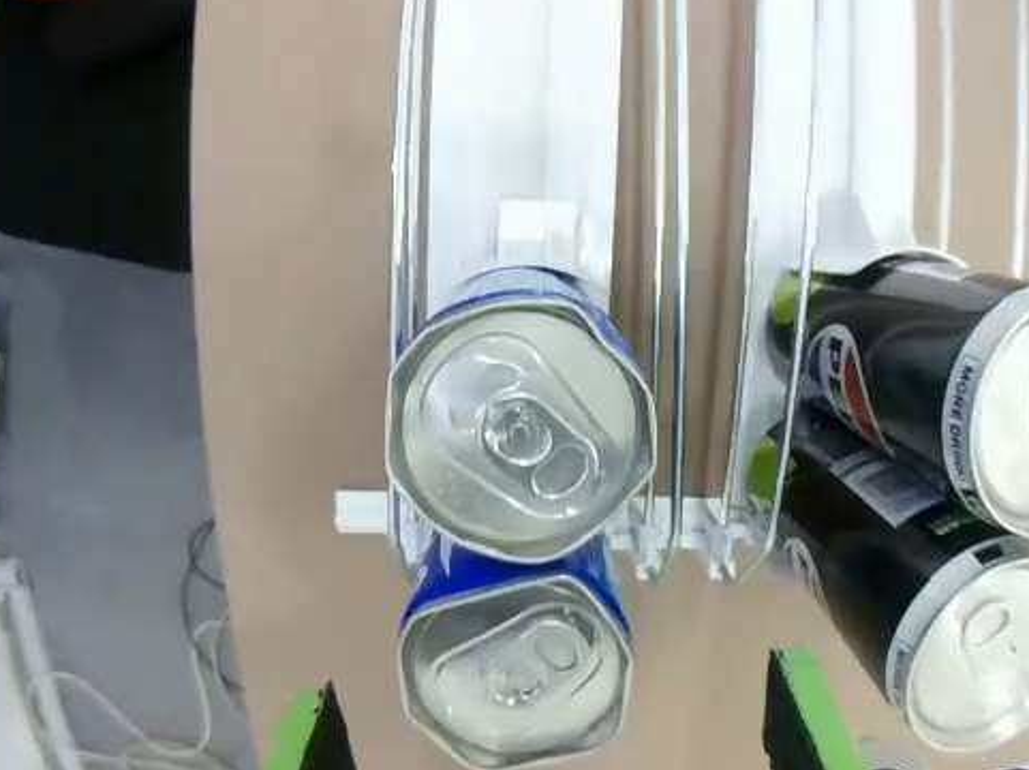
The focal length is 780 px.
Find the true width of the blue-and-white can at [516, 657]. Measure in centimetres. Roughly is fine. Digits only.
Answer:
5
